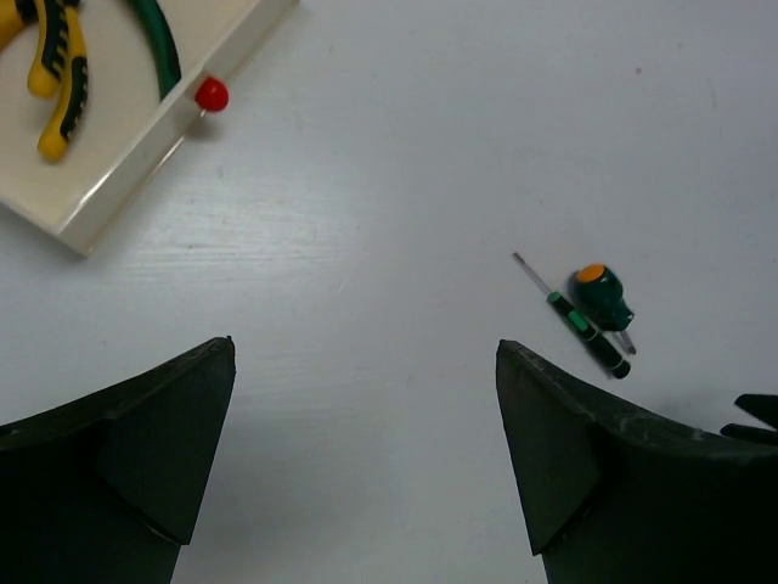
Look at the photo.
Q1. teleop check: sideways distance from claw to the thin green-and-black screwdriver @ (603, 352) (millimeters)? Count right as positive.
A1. 193

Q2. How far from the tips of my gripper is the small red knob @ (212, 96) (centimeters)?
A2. 19.3

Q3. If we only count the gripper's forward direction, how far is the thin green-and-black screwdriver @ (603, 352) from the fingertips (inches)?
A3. 5.4

